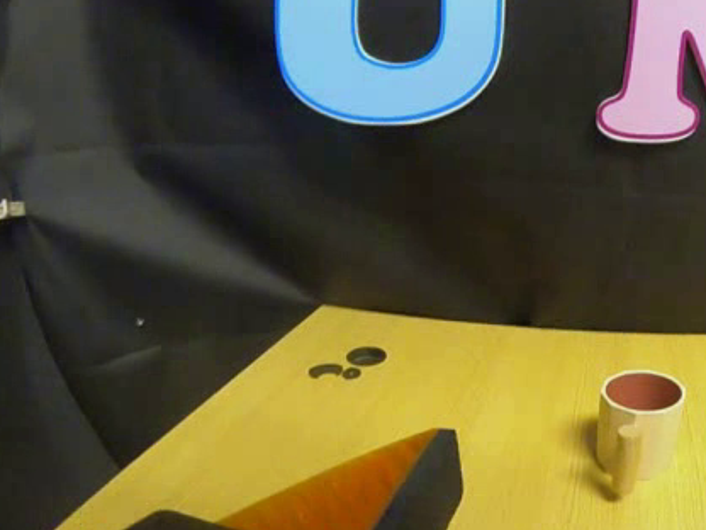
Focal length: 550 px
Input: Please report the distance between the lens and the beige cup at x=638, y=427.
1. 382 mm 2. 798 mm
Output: 1. 382 mm
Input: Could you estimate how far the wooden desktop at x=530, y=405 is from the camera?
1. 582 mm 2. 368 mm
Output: 1. 582 mm
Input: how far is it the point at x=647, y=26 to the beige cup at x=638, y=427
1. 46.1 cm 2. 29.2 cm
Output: 1. 46.1 cm
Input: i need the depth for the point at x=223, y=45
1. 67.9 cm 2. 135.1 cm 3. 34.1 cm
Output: 1. 67.9 cm
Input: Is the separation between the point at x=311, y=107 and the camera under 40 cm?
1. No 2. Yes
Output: 1. No
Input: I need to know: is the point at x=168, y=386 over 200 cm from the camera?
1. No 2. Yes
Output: 1. No
